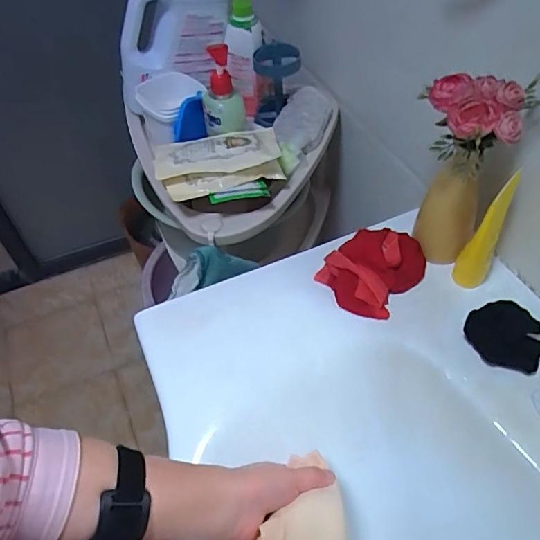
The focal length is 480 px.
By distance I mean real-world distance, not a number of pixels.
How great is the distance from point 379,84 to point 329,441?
596mm

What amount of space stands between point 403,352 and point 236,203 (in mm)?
307

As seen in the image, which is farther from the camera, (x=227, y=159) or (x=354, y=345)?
(x=227, y=159)

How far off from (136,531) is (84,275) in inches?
61.83

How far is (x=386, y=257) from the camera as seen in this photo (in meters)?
0.578

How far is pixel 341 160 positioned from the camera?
2.969 feet

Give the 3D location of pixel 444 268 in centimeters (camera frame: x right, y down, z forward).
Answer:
(22.1, -0.1, 60.9)

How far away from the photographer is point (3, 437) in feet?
1.021

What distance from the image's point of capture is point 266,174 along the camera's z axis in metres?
0.665

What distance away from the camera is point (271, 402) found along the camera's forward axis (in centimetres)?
52.5

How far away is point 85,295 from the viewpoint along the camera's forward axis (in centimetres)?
175.2

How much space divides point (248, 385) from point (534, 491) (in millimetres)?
306

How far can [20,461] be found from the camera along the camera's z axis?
12.02 inches

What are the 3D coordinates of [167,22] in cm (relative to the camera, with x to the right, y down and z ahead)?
(-16.3, -39.5, 77.9)

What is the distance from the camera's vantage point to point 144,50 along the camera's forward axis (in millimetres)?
806

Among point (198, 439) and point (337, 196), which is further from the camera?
point (337, 196)

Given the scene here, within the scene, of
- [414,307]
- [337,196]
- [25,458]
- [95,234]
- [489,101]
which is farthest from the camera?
[95,234]

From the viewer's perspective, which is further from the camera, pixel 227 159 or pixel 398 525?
pixel 227 159

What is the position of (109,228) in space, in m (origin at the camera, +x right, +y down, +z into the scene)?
(-0.578, -0.148, 1.745)

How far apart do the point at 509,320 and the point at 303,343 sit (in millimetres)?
226

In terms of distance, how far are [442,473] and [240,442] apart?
21.8cm

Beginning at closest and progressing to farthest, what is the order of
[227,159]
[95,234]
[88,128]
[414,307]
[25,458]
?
[25,458] → [414,307] → [227,159] → [88,128] → [95,234]

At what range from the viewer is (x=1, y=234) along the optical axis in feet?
5.892
